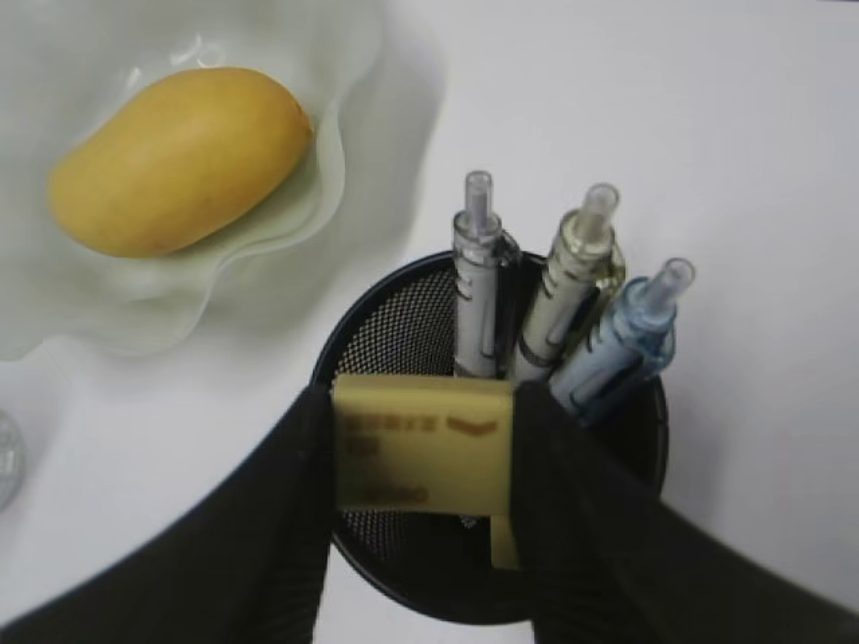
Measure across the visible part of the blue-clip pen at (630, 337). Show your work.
Actual size ~ 1.5 cm
Edges: (603, 315), (665, 366)
Size in the image = sqrt((665 - 603)**2 + (366 - 315)**2) = 80 px
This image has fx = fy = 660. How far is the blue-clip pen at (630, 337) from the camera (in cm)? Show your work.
Distance = focal length * actual size / size in the image = 660 * 1.5 / 80 = 12.4 cm
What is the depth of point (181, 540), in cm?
7.4
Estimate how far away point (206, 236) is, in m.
0.290
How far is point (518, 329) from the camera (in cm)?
16.1
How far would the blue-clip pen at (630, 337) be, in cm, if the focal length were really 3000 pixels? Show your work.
Distance = focal length * actual size / size in the image = 3000 * 1.5 / 80 = 56.2 cm
